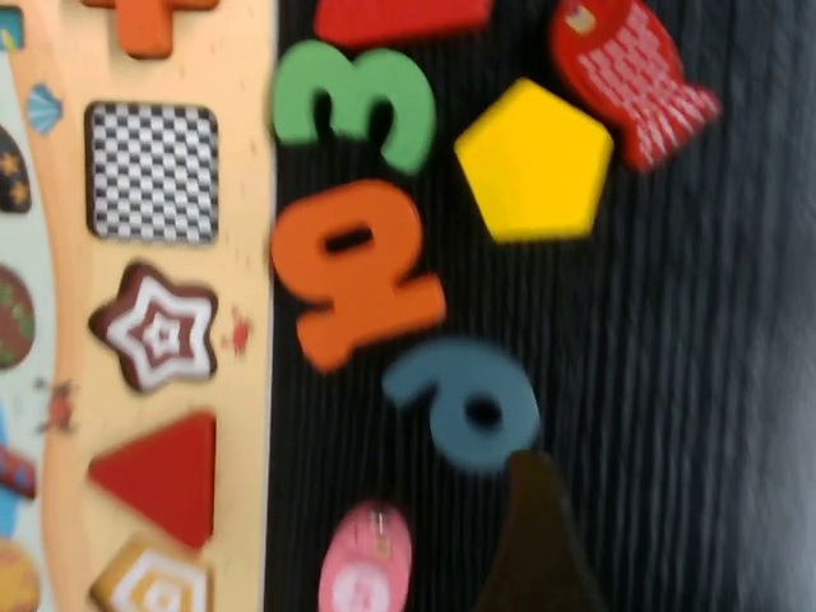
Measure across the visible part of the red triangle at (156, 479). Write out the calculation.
Real size ≈ 3.1 cm
Edge pixels: (90, 478), (213, 480)
Size in the image = sqrt((213 - 90)^2 + (480 - 478)^2) = 123 px
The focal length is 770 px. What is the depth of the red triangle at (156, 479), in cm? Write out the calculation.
Distance from the camera = focal length * real size / size in the image = 770 * 3.1 / 123 = 19.4 cm
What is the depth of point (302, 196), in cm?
18.3
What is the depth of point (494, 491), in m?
0.191
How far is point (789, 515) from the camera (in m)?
0.185
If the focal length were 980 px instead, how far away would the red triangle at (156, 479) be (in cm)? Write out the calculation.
Distance from the camera = focal length * real size / size in the image = 980 * 3.1 / 123 = 24.7 cm
